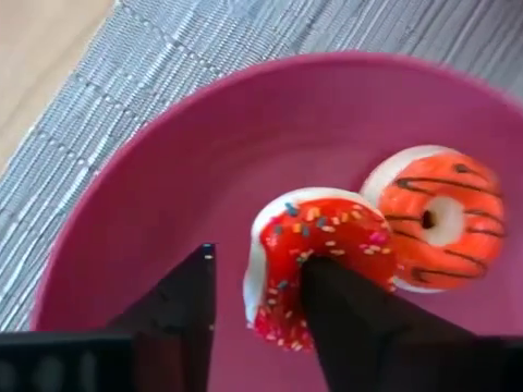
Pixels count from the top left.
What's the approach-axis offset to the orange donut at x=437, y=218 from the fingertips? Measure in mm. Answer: Roughly 9 millimeters
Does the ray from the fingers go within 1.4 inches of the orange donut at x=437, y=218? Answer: No
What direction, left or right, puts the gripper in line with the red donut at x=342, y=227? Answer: Right
